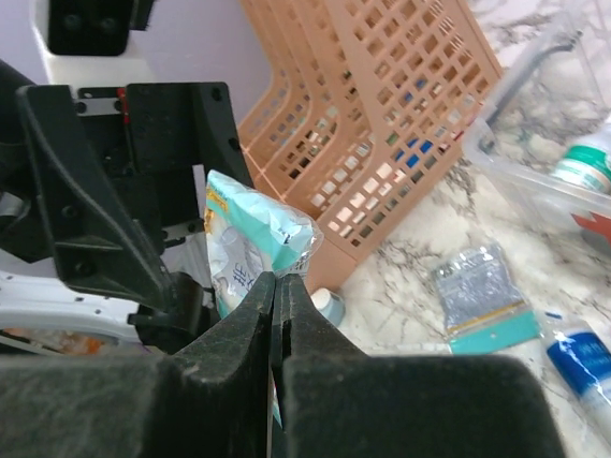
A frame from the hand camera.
From this vantage point, how far off is pixel (5, 1)? No need to be exact. -> 512 millimeters
What's the camera's distance to pixel (435, 85)? No need to be exact. -> 416 millimeters
From where this photo was taken, how far away is pixel (539, 186)? No need to be exact. -> 264 millimeters
Please tell me the depth of pixel (465, 69) as seen from the camera. No need to be exact. -> 415 millimeters
Camera-to-pixel (508, 104) range? No need to be exact. -> 327 millimeters
Who is nearer to the camera, pixel (277, 322) or pixel (411, 269)? -> pixel (277, 322)
